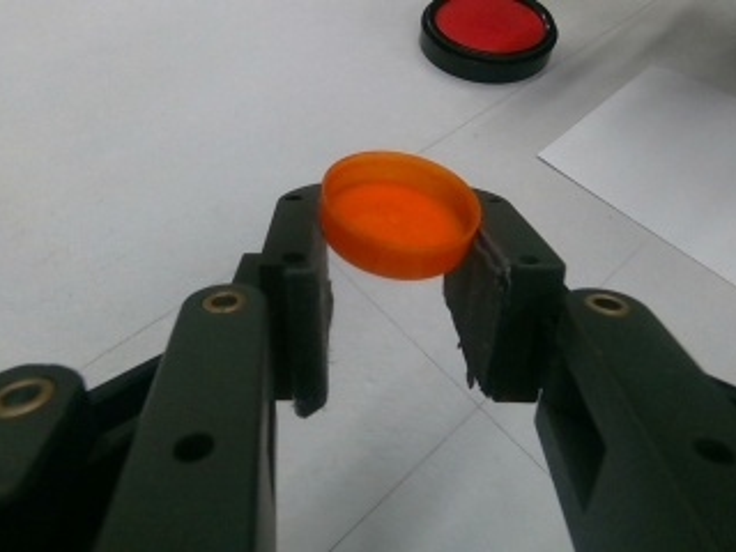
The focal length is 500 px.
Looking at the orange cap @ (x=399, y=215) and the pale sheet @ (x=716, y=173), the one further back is the pale sheet.
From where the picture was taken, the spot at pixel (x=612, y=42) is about 271 mm away.
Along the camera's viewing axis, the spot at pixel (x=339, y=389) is 159 mm out.
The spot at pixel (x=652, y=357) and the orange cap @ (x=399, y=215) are 55 mm apart.
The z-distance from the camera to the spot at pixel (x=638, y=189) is 211 mm.
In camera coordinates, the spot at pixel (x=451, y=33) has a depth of 249 mm.
